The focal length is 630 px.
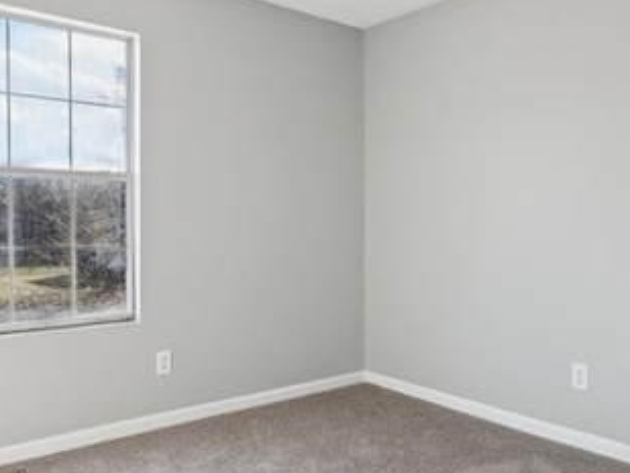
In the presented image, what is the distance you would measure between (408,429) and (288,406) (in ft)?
2.59

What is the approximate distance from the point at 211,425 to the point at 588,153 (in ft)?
8.10

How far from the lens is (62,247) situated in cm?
323

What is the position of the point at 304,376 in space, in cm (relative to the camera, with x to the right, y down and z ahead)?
(-6, 91, 415)

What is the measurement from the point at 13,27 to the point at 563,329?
313 cm

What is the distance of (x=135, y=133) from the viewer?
3407 mm

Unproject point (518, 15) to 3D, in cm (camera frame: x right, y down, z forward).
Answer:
(112, -121, 340)

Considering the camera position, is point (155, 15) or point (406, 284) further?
point (406, 284)

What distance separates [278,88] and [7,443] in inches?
96.5

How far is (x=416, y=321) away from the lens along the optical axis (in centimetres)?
408

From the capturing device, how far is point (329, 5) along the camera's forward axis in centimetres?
392

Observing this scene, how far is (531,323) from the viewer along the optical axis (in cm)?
341

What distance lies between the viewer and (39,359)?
10.2 ft

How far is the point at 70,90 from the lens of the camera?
323cm

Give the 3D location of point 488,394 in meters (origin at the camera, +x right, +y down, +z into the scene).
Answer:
(1.00, 0.90, 3.64)

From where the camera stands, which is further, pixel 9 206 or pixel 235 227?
pixel 235 227

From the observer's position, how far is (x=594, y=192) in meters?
3.11

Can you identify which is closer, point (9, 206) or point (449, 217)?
point (9, 206)

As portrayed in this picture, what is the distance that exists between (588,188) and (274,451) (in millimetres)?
2042

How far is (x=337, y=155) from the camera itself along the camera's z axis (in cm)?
429

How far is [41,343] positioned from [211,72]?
5.70 ft
